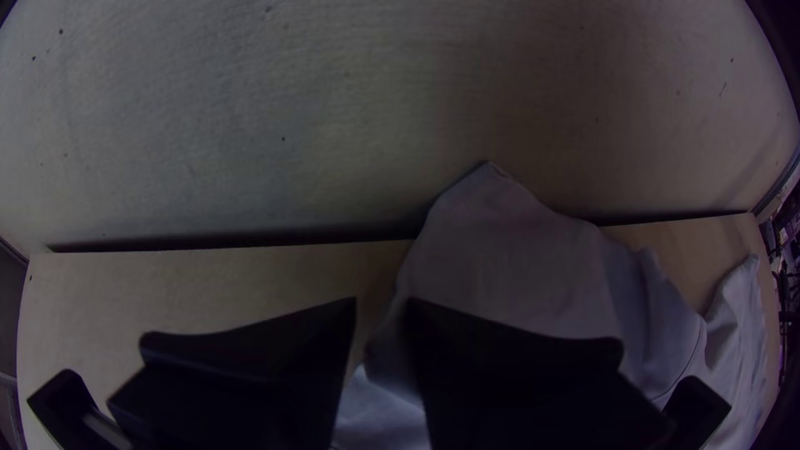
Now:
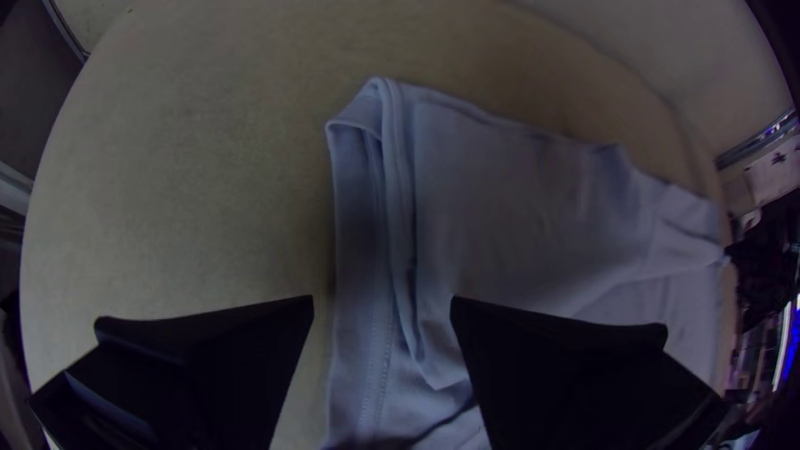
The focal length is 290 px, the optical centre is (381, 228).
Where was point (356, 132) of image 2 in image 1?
moved
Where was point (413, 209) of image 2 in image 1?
moved
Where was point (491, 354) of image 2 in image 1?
on the gripper
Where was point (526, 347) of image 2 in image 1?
on the gripper
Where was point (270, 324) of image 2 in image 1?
on the gripper
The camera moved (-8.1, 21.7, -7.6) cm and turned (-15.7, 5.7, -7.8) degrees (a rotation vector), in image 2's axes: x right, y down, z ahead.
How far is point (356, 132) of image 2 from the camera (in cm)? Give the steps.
Same point in image 1: it moved, so can't triangulate
Depth by eye ≈ 13.9 cm
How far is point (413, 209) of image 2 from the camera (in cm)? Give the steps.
Same point in image 1: it moved, so can't triangulate
Depth by eye ≈ 13.2 cm
